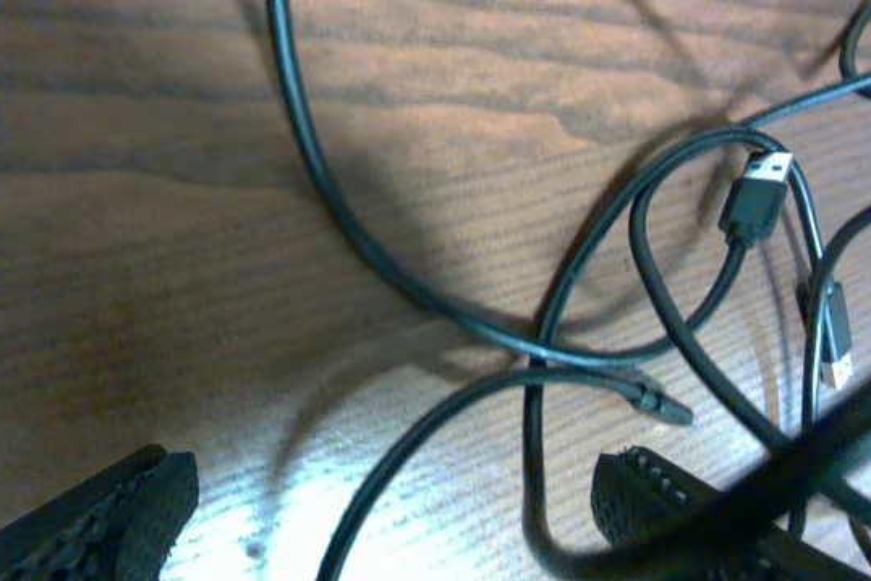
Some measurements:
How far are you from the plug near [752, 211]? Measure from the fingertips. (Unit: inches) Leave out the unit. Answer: 5.9
